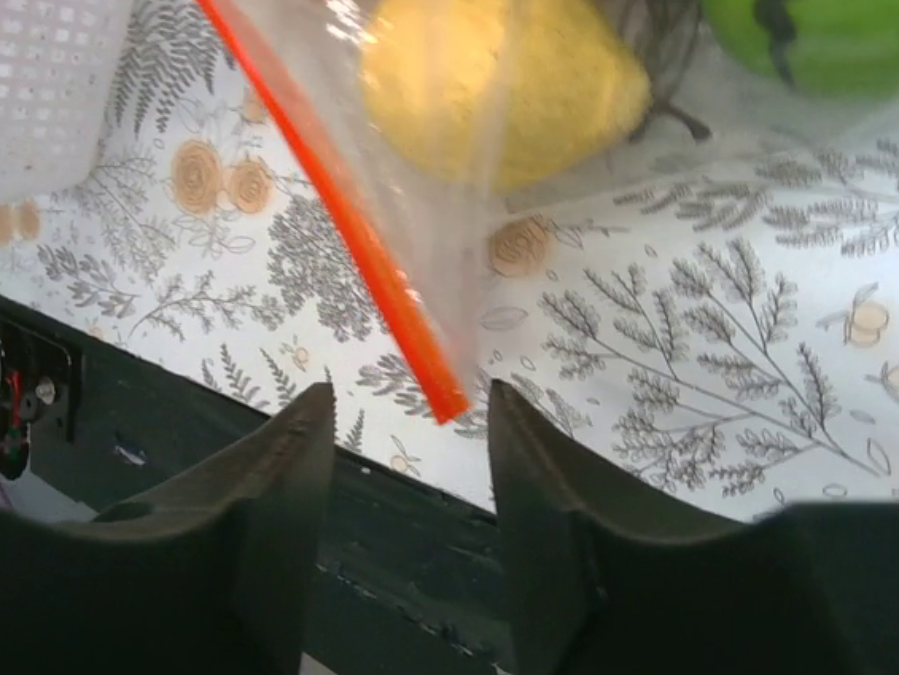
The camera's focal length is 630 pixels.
<question>Suppose the robot is aiming for the yellow lemon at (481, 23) but is positioned above the red-orange zip strip by mistake. To fix this, should it move left or right?</question>
<answer>right</answer>
<question>Does nudging the red-orange zip strip on its right side, as the camera sees it, move it farther or closer, relative to the yellow lemon?</question>
<answer>farther</answer>
<question>With y measured downward from the top of the image, whose center has the higher y number, the yellow lemon or the red-orange zip strip?</question>
<answer>the red-orange zip strip</answer>
